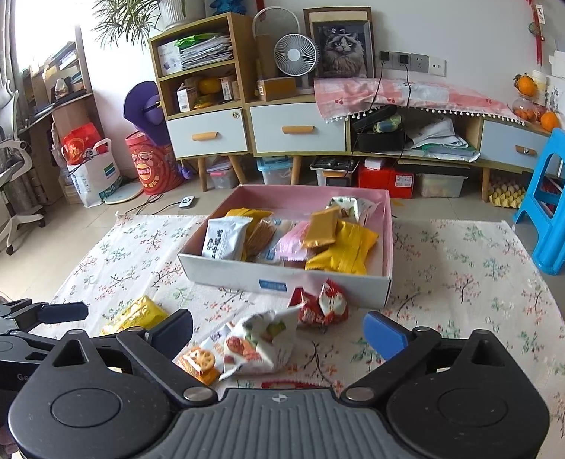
how far away is the spot at pixel x=145, y=357 from the spot at pixel x=402, y=272
[centimeters]
31.5
For the spot at pixel x=325, y=384 and the spot at pixel x=402, y=272, which is farther from the camera?
spot at pixel x=402, y=272
Does the camera see the spot at pixel x=77, y=105 at a greater distance than the spot at pixel x=461, y=51? Yes or no?
yes
Calculate the distance from the spot at pixel x=77, y=105 to the spot at pixel x=390, y=337. [centimeters]
205.4
From the spot at pixel x=325, y=384, how far is the spot at pixel x=280, y=89? [centimeters]
100.2
From this vantage point, how far off is the spot at pixel x=390, y=337? [centimeters]
9.6
Looking at this photo, would you say the spot at pixel x=280, y=89 is nearer to the camera than the spot at pixel x=145, y=357? Yes or no?
no
